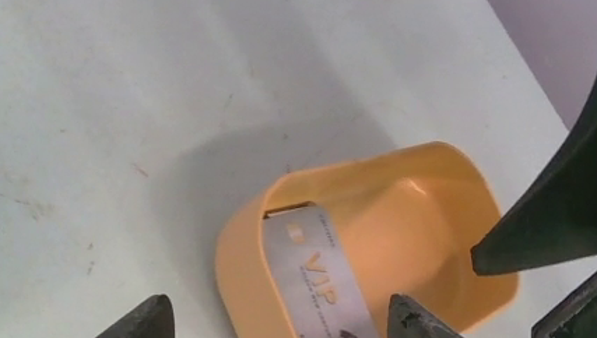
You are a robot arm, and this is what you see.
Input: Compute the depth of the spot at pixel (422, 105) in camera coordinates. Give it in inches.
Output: I'd estimate 17.5 inches.
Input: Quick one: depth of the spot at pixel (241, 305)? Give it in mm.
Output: The depth is 248 millimetres.
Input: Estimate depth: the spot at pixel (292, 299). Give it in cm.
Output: 27.9 centimetres.
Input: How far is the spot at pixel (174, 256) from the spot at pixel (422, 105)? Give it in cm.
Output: Around 24.9 centimetres, point to point.
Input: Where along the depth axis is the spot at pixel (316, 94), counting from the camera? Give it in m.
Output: 0.372 metres from the camera.
